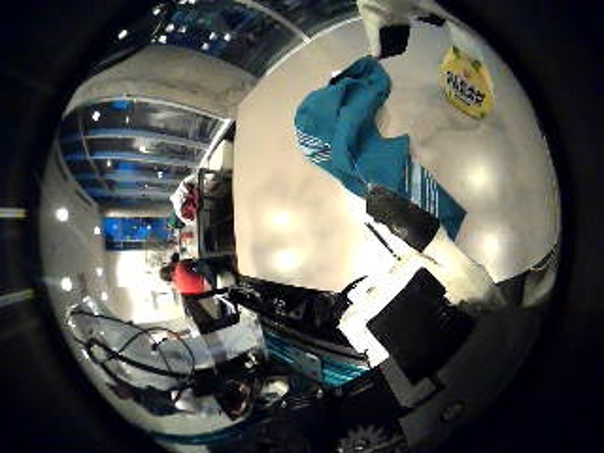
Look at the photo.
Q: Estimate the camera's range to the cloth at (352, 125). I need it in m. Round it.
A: Approx. 0.18 metres
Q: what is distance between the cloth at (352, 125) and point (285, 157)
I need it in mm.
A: Approx. 255 millimetres
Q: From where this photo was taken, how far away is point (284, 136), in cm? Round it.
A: Approx. 41 centimetres
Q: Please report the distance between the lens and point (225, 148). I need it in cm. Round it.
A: Approx. 174 centimetres
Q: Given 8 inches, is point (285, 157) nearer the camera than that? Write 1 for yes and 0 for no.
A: 0
